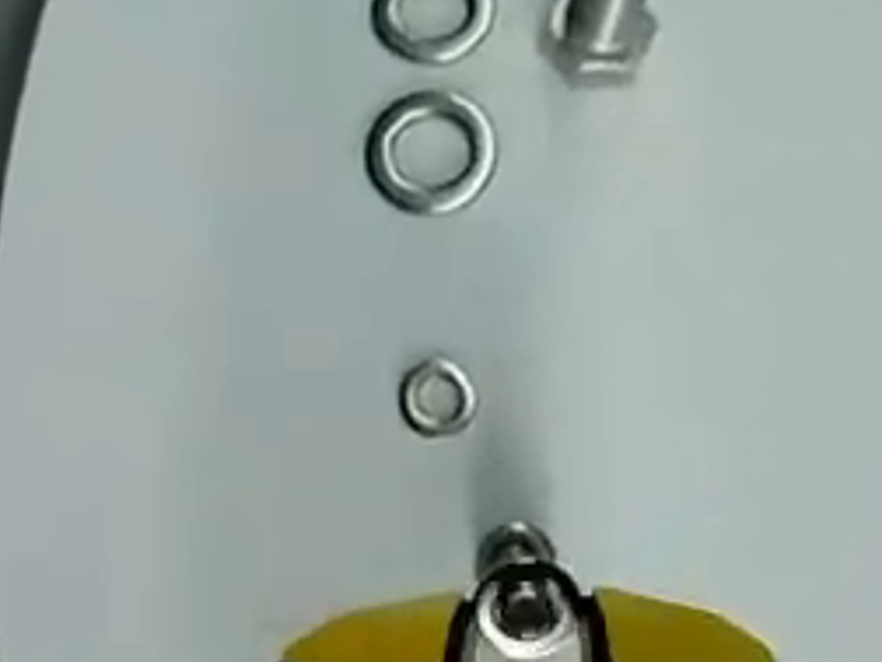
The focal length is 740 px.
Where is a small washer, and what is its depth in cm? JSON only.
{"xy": [425, 47], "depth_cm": 20.8}
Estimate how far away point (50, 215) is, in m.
0.195
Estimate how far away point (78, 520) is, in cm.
17.3
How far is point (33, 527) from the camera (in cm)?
17.2
